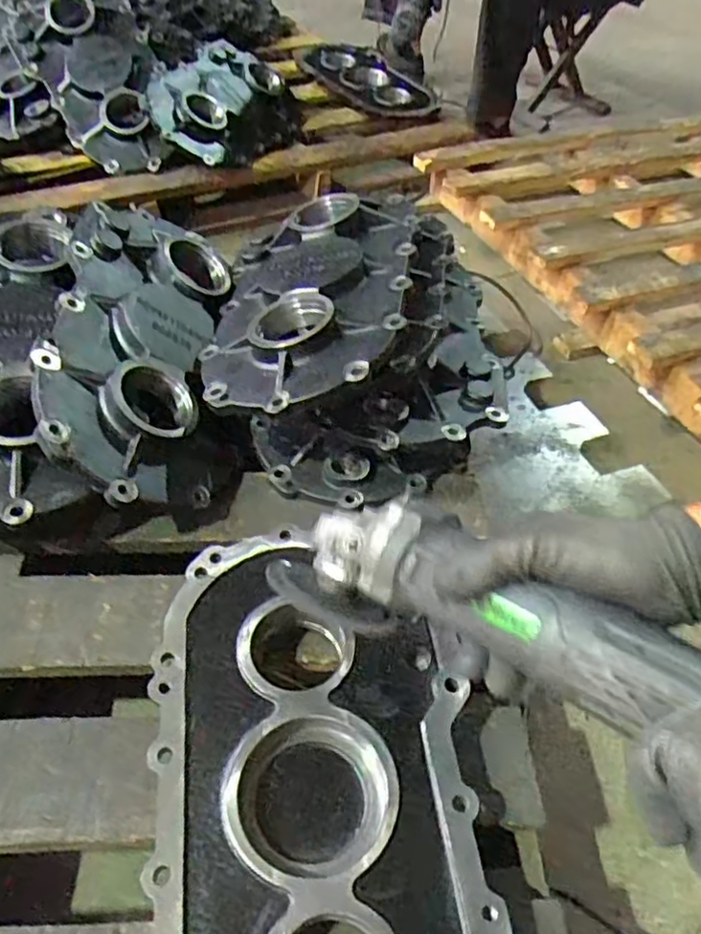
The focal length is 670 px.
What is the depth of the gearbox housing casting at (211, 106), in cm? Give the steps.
Edges: (250, 52), (174, 145)
Real size ~ 22.6 cm
Size in the image = sqrt((250 - 174)**2 + (145 - 52)**2) = 120 px
Depth = focal length * real size / size in the image = 670 * 22.6 / 120 = 126.2 cm
